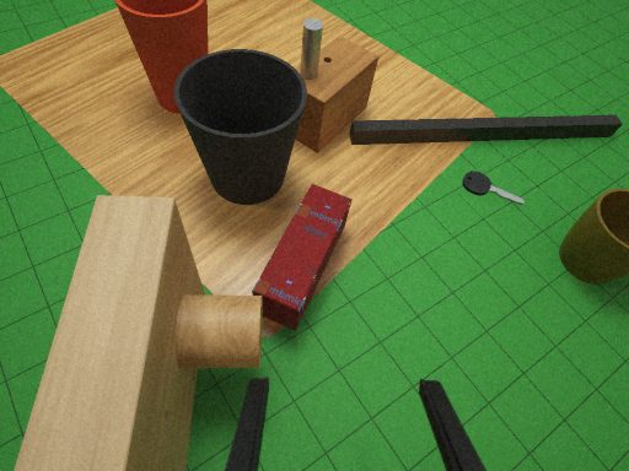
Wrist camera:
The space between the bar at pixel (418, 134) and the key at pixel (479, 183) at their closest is 3.8 cm.
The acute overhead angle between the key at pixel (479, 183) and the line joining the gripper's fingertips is 27°.
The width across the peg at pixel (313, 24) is 1.4 cm.
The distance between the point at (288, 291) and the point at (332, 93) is 16.2 cm.
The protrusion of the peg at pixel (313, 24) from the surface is 4.2 cm.
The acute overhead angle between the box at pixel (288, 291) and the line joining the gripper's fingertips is 67°.
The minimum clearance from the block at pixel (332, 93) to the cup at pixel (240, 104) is 2.0 cm.
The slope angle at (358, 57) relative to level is 0°.
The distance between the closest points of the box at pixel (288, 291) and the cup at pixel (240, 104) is 2.5 cm.
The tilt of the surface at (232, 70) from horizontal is 81°.
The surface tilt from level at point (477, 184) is 2°.
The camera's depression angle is 58°.
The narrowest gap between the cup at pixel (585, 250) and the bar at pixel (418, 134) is 10.4 cm.
